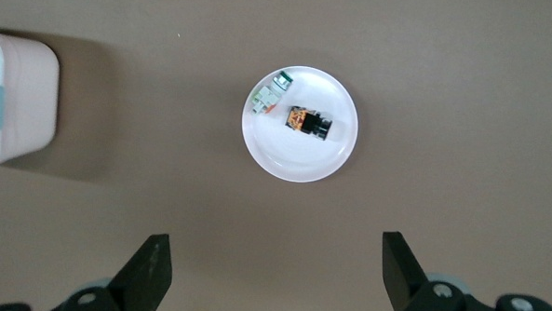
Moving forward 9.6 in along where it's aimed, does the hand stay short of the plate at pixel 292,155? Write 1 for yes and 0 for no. 1
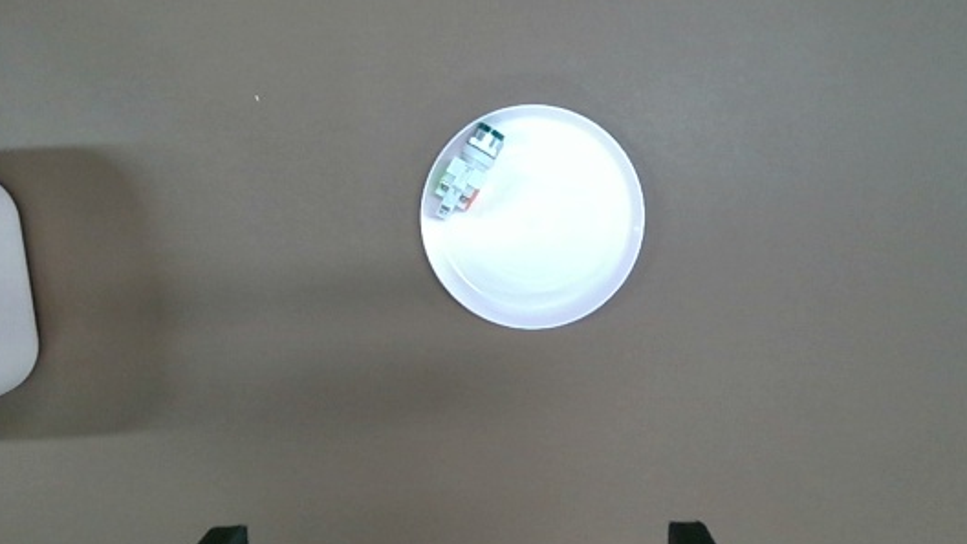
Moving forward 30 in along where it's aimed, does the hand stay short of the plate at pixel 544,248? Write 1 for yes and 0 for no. 0
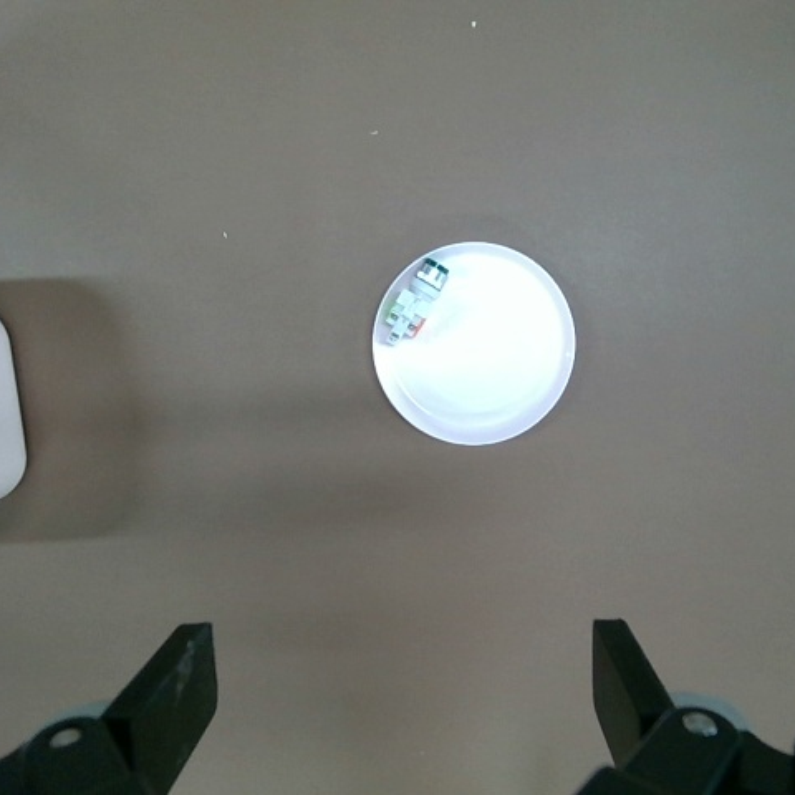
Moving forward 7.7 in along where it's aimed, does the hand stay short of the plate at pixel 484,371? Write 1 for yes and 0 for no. 1
